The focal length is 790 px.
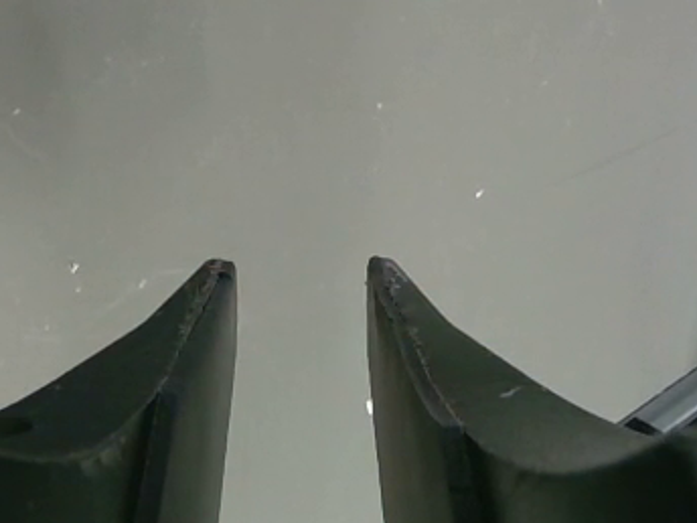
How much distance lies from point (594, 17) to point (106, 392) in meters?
0.248

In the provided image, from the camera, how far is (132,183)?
198 mm

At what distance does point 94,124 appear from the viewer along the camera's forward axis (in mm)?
183

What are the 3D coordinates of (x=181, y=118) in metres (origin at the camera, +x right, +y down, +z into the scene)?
(-0.043, -0.036, 0.197)

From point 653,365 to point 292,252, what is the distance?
0.289 m

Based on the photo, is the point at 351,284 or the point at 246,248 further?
the point at 351,284

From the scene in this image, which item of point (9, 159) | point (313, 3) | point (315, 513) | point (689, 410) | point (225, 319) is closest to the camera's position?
point (225, 319)

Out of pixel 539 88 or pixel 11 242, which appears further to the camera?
pixel 539 88

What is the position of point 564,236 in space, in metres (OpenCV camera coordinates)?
(0.089, -0.011, 0.337)

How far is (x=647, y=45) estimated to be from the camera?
1.018ft

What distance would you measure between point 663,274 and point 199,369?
36.3 centimetres

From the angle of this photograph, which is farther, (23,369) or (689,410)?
(689,410)

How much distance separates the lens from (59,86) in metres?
0.173

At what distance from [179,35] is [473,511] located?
0.156 metres

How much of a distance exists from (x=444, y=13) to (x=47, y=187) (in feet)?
0.418

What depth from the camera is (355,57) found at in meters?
0.222

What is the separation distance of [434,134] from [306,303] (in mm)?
69

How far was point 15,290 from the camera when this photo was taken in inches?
7.55

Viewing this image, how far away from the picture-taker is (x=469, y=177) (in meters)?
0.280

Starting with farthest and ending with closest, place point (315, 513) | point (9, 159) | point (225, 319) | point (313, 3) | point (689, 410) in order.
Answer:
1. point (689, 410)
2. point (315, 513)
3. point (313, 3)
4. point (9, 159)
5. point (225, 319)

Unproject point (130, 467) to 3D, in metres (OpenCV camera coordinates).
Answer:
(-0.017, 0.016, 0.063)

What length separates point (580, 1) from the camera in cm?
27.2

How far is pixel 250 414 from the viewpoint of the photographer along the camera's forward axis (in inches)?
10.56
